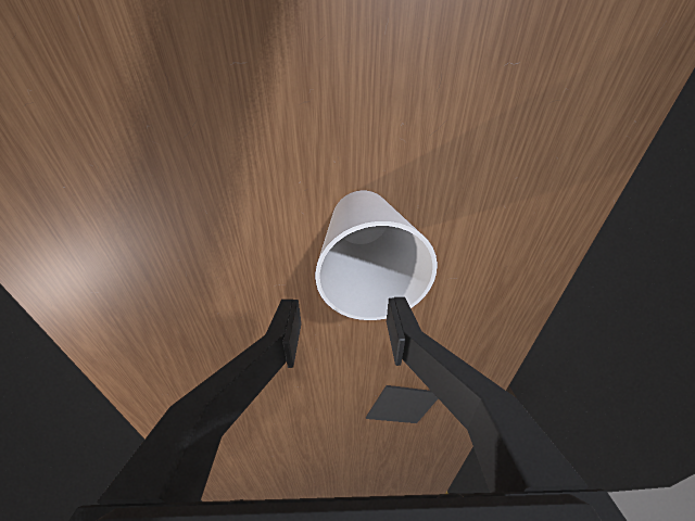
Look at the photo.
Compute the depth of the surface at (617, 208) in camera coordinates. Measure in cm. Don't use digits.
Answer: One hundred seventeen centimetres.
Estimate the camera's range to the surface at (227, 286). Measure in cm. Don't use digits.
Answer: Thirty centimetres.
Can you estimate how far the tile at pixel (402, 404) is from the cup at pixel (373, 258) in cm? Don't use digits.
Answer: Thirty-three centimetres.
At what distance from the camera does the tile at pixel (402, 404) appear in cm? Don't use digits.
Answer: Forty-six centimetres.
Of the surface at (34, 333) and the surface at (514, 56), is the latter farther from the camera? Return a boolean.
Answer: False
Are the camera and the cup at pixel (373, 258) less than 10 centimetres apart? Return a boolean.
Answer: False
